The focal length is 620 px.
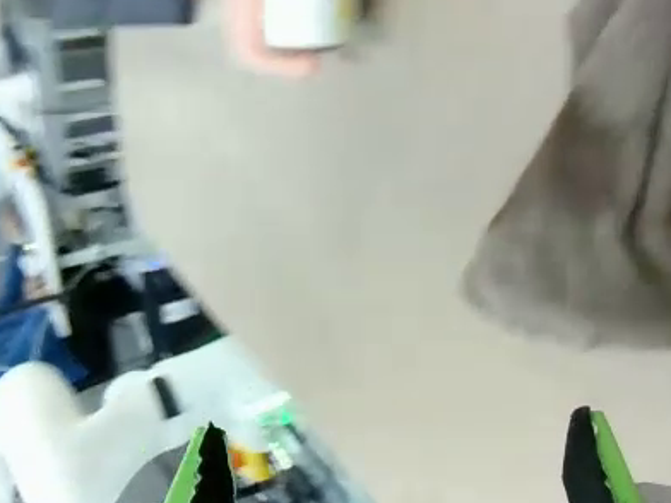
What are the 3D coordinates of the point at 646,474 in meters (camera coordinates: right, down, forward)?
(0.147, 0.103, 0.255)

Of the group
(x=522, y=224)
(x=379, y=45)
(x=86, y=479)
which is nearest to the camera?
(x=522, y=224)

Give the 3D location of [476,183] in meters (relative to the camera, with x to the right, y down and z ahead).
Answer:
(0.071, -0.033, 0.306)

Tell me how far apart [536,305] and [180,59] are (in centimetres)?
42.9

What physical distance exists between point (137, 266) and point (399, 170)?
7.122 feet

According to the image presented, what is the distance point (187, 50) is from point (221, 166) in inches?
4.41

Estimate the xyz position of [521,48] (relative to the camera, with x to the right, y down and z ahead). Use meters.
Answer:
(0.084, -0.089, 0.260)

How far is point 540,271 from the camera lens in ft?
0.776

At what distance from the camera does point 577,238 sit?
0.726 ft

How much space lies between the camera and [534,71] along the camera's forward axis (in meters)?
0.258

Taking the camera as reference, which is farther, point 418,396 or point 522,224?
point 418,396

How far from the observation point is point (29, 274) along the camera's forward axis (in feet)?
7.775

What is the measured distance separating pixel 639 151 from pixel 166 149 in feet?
1.706

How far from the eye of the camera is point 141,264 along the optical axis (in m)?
2.355

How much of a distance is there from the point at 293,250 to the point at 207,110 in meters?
0.156

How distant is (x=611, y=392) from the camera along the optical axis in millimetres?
265

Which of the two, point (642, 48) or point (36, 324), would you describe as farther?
point (36, 324)

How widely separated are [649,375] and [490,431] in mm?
117

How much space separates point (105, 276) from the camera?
2390 millimetres

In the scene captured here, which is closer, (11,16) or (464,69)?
(464,69)

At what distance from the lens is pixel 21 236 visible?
2366 mm

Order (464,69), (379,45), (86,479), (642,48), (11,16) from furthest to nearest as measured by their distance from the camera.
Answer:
1. (11,16)
2. (86,479)
3. (379,45)
4. (464,69)
5. (642,48)

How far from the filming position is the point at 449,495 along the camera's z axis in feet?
1.268
